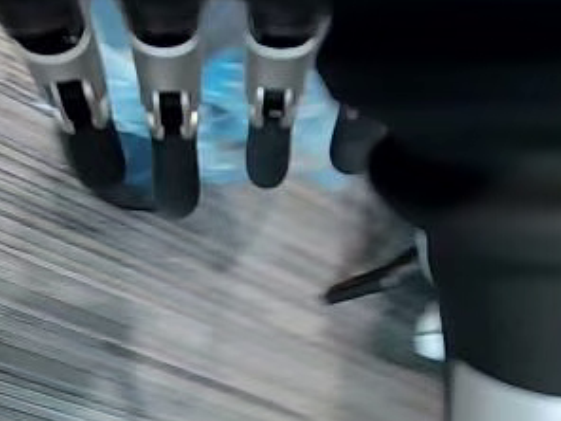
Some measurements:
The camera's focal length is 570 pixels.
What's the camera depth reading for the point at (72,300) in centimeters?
55.5 cm
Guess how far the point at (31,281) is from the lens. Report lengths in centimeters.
53.8 cm
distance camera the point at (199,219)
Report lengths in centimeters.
64.5 cm
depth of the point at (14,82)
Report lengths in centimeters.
57.2 cm
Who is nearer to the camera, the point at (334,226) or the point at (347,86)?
The point at (347,86)
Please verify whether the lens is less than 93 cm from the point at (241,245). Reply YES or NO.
YES
